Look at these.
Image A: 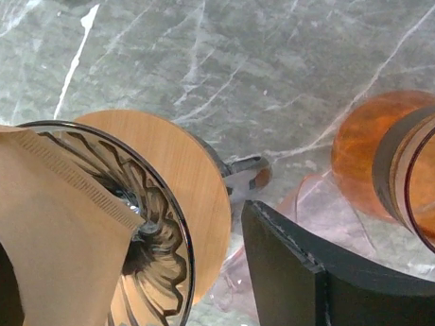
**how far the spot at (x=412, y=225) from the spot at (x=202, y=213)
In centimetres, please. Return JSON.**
{"answer_cm": 9.4}

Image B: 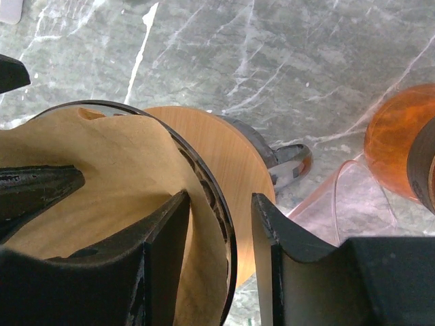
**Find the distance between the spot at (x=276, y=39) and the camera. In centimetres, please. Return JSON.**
{"answer_cm": 23.7}

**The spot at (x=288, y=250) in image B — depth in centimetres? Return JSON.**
{"answer_cm": 7.3}

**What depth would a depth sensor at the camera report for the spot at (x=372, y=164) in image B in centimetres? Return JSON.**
{"answer_cm": 23.4}

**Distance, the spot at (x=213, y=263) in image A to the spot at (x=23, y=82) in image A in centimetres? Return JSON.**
{"answer_cm": 22.8}

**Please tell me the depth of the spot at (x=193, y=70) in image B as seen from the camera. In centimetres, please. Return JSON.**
{"answer_cm": 26.1}

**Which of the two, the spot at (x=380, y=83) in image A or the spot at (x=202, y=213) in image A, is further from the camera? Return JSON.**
{"answer": "spot at (x=380, y=83) in image A"}

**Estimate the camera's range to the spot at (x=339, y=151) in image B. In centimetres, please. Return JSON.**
{"answer_cm": 24.4}

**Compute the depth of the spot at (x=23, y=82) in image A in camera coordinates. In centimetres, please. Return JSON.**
{"answer_cm": 32.4}

